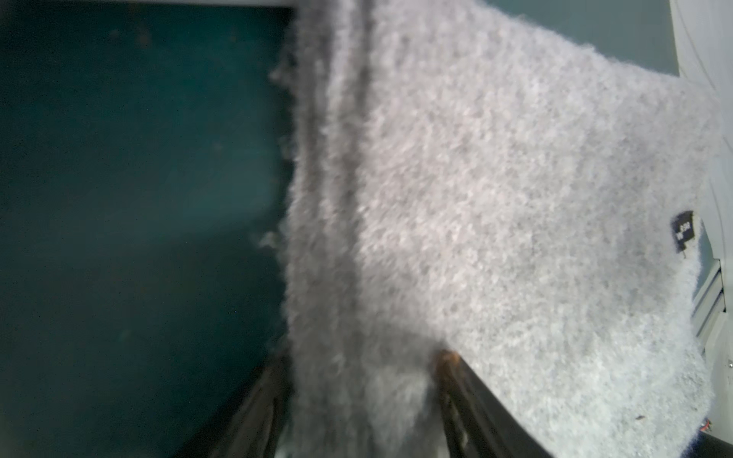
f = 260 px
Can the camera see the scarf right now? Yep.
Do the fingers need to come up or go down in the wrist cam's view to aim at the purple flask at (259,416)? I can't answer that: there isn't a purple flask in the photo.
